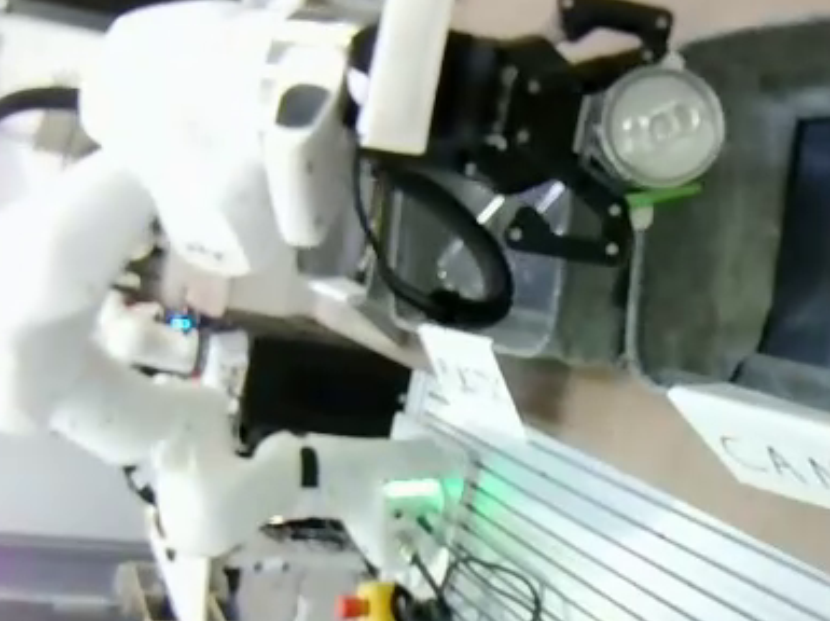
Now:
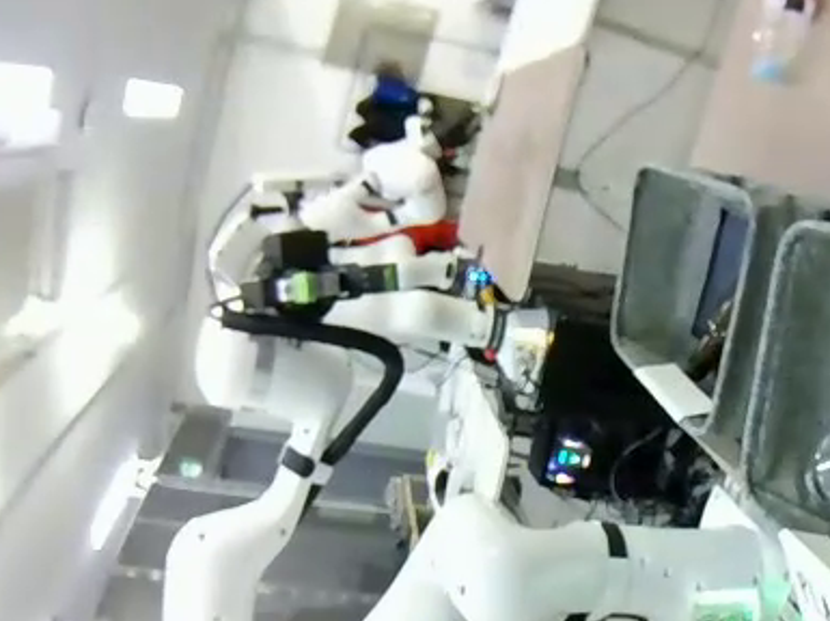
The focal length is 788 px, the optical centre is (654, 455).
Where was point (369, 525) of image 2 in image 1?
[100, 618]
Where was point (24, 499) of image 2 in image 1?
out of view
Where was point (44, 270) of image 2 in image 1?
out of view
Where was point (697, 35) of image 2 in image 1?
hidden
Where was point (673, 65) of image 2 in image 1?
hidden
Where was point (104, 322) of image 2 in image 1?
out of view
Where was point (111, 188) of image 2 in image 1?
out of view
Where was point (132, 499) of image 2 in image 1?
out of view
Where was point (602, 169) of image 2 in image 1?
hidden
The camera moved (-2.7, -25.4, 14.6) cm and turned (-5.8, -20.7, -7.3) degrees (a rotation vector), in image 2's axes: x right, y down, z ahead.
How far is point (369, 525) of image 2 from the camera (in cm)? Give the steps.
Match in image 1: (100, 618)
Lens distortion: too large to triangulate
Depth by eye ≈ 496.6 cm
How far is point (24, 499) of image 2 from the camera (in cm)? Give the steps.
Match in image 1: out of view, so can't triangulate
Depth by eye ≈ 253.9 cm
